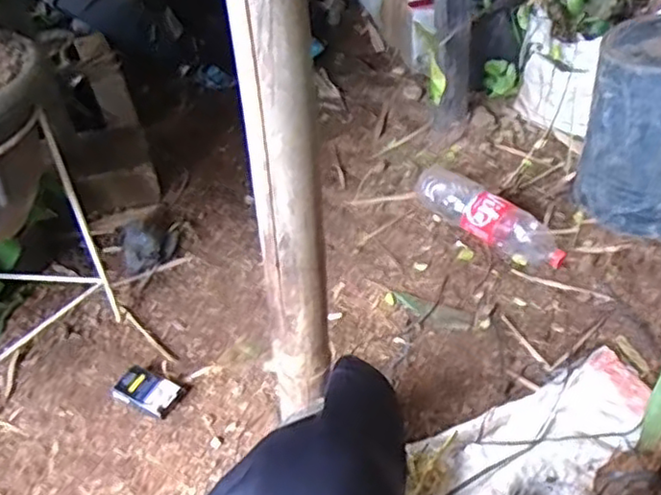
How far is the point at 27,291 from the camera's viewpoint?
4.051ft

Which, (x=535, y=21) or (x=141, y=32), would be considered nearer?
(x=535, y=21)

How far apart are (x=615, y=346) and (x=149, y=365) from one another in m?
0.738

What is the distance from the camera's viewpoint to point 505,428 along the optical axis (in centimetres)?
92.2

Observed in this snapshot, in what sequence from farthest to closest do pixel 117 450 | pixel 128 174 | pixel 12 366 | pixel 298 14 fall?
pixel 128 174
pixel 12 366
pixel 117 450
pixel 298 14

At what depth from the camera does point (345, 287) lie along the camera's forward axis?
3.968 feet

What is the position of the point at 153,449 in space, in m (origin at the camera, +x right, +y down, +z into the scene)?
(-0.255, 0.292, 0.972)

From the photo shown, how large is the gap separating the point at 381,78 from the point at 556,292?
0.921m

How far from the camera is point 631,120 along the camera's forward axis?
1142 millimetres

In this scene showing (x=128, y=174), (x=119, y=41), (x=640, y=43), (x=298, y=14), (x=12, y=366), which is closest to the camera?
(x=298, y=14)

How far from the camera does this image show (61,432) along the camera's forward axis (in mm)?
994

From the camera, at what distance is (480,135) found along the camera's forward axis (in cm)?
158.0

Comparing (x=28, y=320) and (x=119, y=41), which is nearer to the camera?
(x=28, y=320)

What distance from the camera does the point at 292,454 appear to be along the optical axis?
0.337 metres

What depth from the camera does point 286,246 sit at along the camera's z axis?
2.115 feet

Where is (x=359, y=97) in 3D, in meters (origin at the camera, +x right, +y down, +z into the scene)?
(0.078, -0.397, 1.765)

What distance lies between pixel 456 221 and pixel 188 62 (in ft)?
2.799

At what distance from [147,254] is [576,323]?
0.775m

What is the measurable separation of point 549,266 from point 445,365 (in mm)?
300

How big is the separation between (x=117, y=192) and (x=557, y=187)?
916 mm

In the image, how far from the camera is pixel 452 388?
3.322ft

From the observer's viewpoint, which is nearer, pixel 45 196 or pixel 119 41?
pixel 45 196

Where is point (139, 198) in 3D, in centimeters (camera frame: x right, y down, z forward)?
(-40.1, -10.4, 141.8)
